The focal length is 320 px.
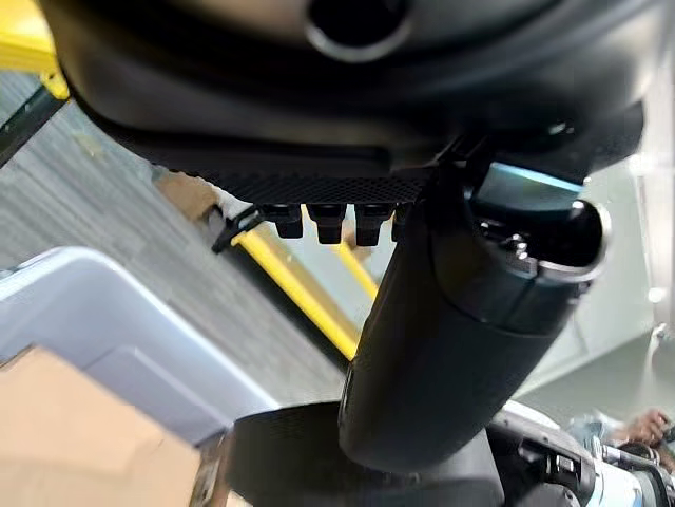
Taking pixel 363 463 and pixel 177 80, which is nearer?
pixel 177 80

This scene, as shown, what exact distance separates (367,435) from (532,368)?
49 millimetres

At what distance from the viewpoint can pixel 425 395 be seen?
6.9 centimetres

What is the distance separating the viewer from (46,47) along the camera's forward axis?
33.5 centimetres

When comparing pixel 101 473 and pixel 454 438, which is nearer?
pixel 454 438

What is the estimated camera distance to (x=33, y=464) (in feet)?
0.99

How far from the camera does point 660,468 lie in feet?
0.82

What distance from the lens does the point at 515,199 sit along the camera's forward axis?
51 mm

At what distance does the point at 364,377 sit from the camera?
0.08 m

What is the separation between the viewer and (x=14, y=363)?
334 millimetres

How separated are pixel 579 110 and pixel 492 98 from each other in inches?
0.50

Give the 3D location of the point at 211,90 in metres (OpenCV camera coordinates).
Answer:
(-0.019, -0.024, 0.042)

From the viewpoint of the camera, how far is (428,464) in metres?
0.09

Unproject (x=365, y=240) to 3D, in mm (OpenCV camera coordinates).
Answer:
(7, -17, 180)

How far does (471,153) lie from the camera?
0.05 metres

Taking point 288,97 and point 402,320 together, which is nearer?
point 288,97

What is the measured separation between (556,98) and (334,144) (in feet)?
0.10

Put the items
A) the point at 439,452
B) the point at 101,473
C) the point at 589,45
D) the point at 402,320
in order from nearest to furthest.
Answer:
1. the point at 589,45
2. the point at 402,320
3. the point at 439,452
4. the point at 101,473

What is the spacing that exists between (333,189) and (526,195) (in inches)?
1.95

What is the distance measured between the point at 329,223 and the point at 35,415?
400 mm

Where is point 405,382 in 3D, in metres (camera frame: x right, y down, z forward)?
(0.011, 0.025, 0.070)

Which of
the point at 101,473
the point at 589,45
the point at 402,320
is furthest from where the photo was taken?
the point at 101,473

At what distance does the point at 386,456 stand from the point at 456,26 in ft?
0.32
